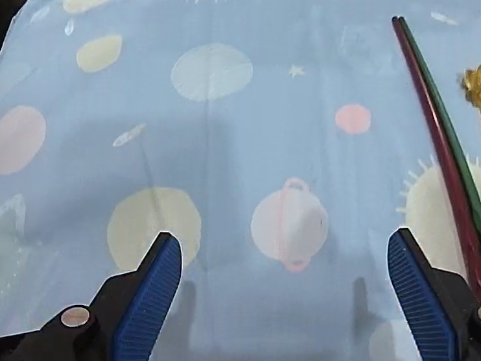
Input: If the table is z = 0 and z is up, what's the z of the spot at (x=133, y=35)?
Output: 0.0 cm.
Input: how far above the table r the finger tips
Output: 4.1 cm.
